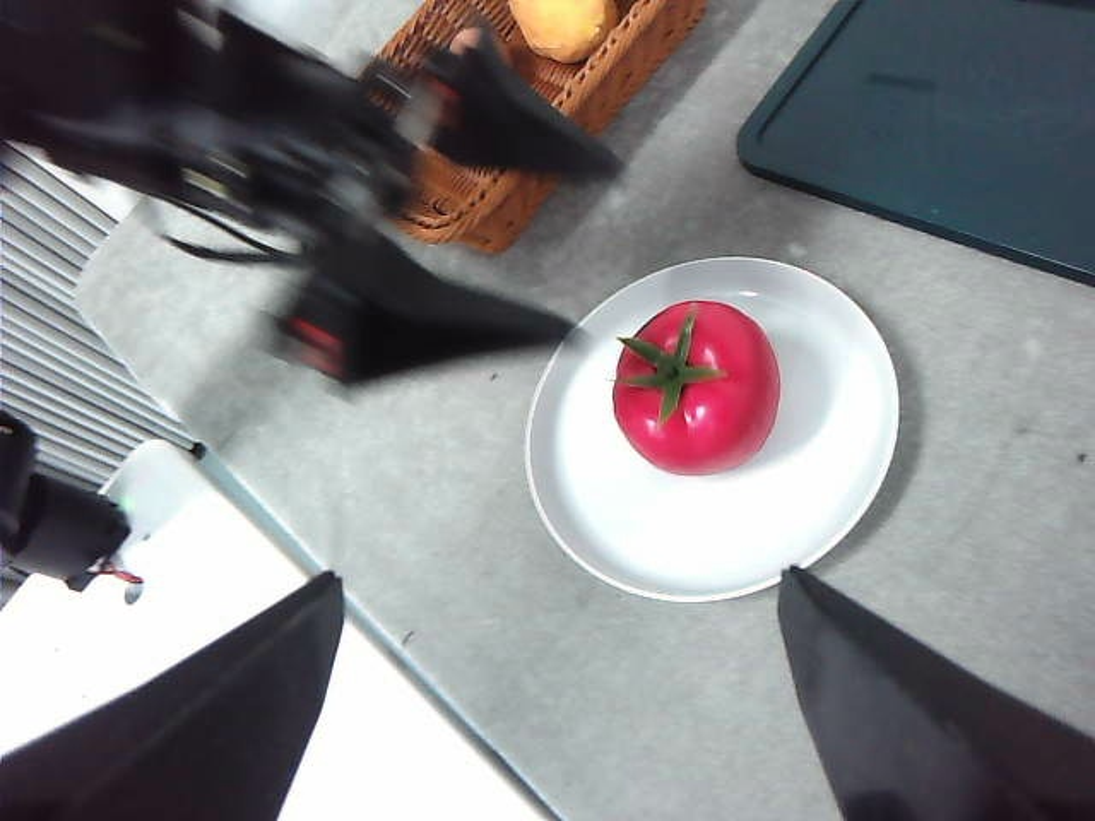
**How wide should I open the fingers to get around the tomato?
1) 1 cm
2) 8 cm
3) 4 cm
4) 2 cm**
2

